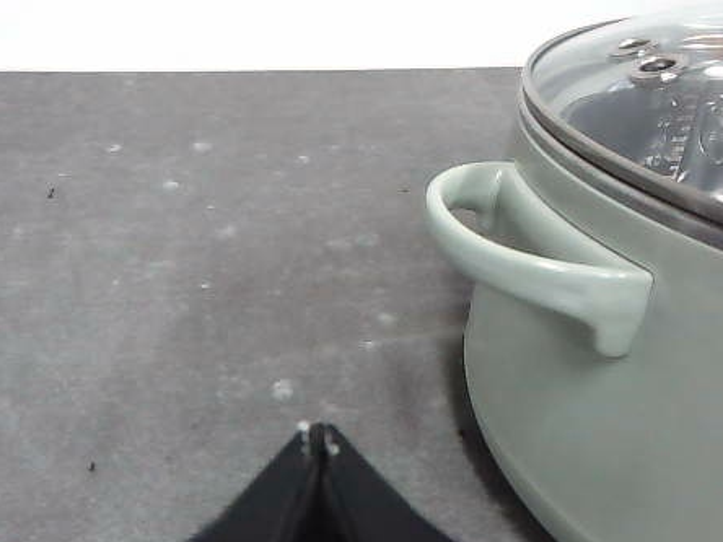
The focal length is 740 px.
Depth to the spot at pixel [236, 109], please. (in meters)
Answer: 0.637 m
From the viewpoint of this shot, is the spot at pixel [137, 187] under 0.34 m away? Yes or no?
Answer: no
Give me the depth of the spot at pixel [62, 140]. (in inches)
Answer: 22.3 in
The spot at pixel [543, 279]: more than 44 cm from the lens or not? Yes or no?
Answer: no
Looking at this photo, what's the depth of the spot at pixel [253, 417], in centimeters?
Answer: 30.9 cm
